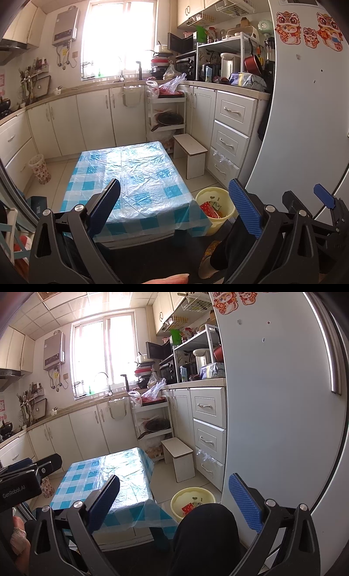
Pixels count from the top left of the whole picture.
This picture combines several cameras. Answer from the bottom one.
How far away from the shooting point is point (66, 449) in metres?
1.206

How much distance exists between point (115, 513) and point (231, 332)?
678mm

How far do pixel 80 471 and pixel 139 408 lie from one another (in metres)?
0.761

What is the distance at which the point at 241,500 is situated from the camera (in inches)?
3.29

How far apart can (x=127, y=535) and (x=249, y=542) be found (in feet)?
2.342

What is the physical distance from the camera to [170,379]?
1.505 m

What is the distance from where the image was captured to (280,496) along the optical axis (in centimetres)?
28.1

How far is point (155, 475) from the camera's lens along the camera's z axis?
1.231 meters

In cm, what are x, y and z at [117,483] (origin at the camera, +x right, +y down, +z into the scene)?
(-4.8, 3.7, 9.9)

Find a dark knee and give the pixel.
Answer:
[205, 532]

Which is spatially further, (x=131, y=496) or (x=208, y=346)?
(x=208, y=346)

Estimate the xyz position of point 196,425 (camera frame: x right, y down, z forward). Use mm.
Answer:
(151, -94, 934)

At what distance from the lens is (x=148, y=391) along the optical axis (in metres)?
1.269

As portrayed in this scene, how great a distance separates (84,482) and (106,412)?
3.142 feet

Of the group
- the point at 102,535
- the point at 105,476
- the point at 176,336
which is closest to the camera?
the point at 105,476

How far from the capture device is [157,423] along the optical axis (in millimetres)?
1416

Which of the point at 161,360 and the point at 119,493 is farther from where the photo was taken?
the point at 161,360

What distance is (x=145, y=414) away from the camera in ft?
4.745
